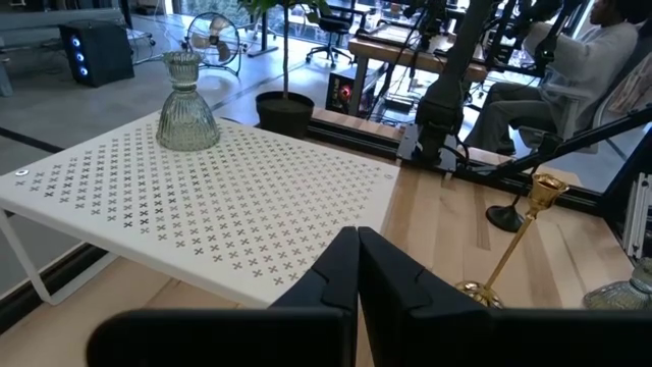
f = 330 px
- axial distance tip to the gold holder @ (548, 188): 0.21 m
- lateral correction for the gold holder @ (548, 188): right
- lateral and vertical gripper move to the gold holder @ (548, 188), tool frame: 0.21 m right, 0.06 m down
